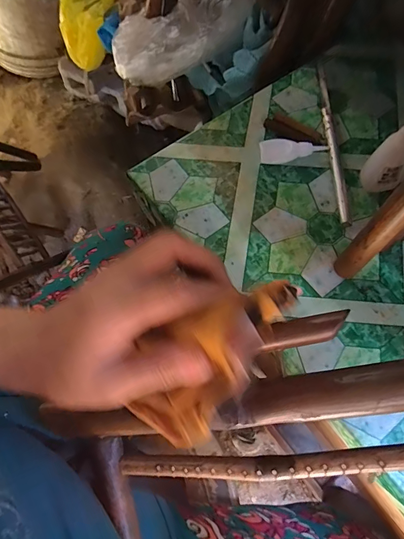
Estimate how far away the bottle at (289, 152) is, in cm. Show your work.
Opposite edges: (259, 150), (327, 150)
Actual size across the line of sight ≈ 8.0 cm
Size in pixels = 327 − 259 = 68 px
Focal length ≈ 370 px
Depth = focal length × actual size / size in pixels = 370 × 8.0 / 68 = 43.5 cm
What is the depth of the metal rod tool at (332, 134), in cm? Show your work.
Opposite edges: (318, 63), (346, 226)
Actual size across the line of sight ≈ 19.9 cm
Size in pixels = √((346 − 318)² + (226 − 63)²) = 165 px
Depth = focal length × actual size / size in pixels = 370 × 19.9 / 165 = 44.6 cm
